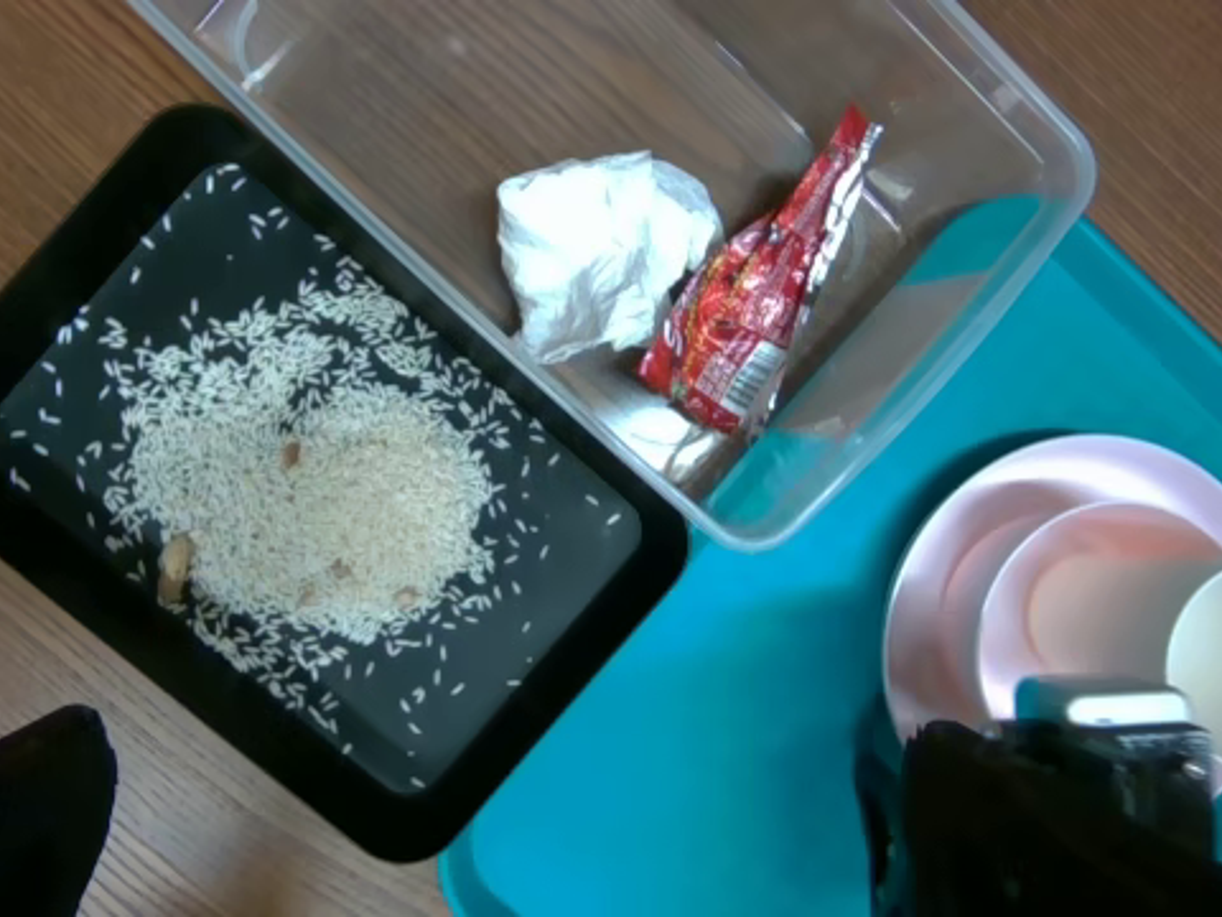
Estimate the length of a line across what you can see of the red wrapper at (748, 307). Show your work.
Physical span: about 13.4 cm
Opposite edges: (690, 415), (857, 109)
Span in pixels = sqrt((857 - 690)^2 + (415 - 109)^2) = 349 px
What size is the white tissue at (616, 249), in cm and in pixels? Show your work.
Physical span: about 8.5 cm
Opposite edges: (507, 272), (719, 229)
Span in pixels = sqrt((719 - 507)^2 + (272 - 229)^2) = 216 px
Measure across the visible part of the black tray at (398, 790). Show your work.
Physical span: about 27.7 cm
Opposite edges: (30, 262), (554, 715)
Span in pixels = sqrt((554 - 30)^2 + (715 - 262)^2) = 693 px
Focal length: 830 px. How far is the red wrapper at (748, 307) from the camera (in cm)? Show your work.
Distance = focal length * physical span / span in pixels = 830 * 13.4 / 349 = 31.9 cm
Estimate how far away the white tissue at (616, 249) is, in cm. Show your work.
Distance = focal length * physical span / span in pixels = 830 * 8.5 / 216 = 32.7 cm
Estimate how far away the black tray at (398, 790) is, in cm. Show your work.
Distance = focal length * physical span / span in pixels = 830 * 27.7 / 693 = 33.2 cm
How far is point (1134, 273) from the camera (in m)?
0.361
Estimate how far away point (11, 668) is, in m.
0.356
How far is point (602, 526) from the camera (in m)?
0.366
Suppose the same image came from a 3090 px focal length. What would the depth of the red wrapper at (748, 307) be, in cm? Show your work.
Distance = focal length * physical span / span in pixels = 3090 * 13.4 / 349 = 118.6 cm
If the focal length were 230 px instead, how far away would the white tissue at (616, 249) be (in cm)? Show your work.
Distance = focal length * physical span / span in pixels = 230 * 8.5 / 216 = 9.1 cm
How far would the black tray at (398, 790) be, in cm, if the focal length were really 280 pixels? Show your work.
Distance = focal length * physical span / span in pixels = 280 * 27.7 / 693 = 11.2 cm
